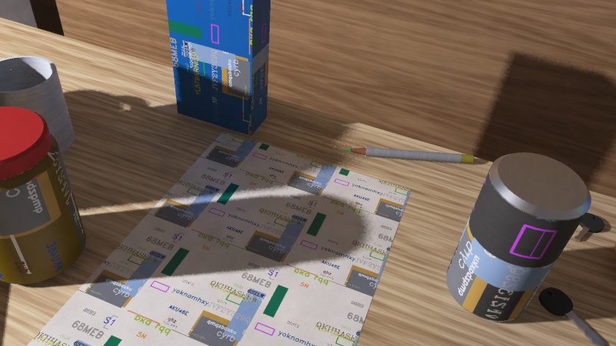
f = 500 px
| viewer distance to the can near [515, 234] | 0.332 meters |
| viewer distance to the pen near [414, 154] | 0.534 meters |
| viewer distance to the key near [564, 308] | 0.406 meters |
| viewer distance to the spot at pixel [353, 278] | 0.415 meters |
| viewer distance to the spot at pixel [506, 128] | 0.832 meters |
